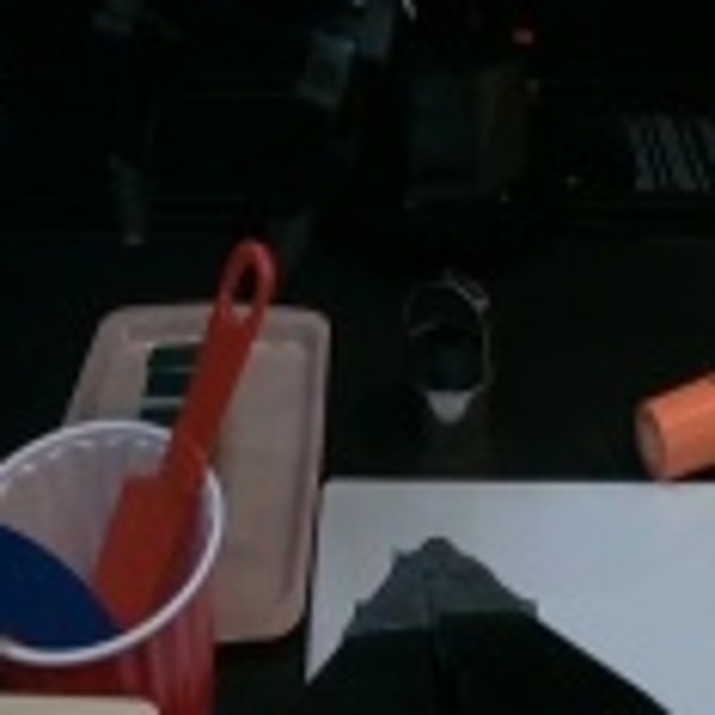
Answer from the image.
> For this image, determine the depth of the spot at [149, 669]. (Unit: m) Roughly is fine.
0.33 metres
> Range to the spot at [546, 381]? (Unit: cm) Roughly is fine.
61 centimetres
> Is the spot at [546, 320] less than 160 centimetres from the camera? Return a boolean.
True
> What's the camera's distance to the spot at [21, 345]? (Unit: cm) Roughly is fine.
65 centimetres
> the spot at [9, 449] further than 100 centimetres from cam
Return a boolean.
False
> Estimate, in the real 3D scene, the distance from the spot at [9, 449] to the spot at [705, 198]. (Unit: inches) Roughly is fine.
21 inches
